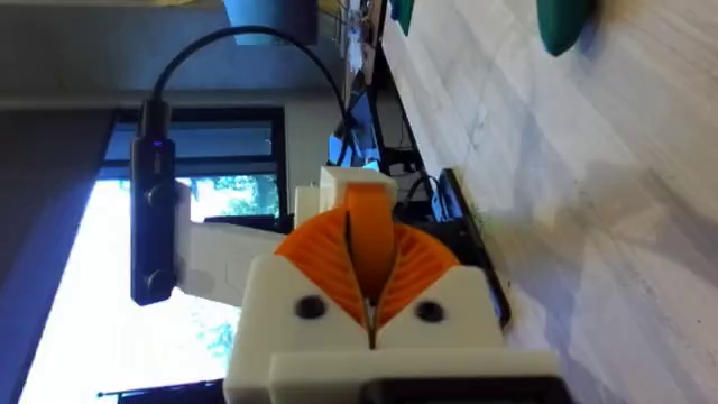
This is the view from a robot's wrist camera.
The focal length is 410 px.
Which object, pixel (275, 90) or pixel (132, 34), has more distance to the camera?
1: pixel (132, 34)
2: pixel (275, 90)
2
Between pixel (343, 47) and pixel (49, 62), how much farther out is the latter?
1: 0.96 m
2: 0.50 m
1
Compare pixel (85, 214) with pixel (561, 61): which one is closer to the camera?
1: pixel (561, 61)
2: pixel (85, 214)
1
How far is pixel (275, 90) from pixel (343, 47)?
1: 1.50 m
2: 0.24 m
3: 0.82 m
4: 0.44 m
1
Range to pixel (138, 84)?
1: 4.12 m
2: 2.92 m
2
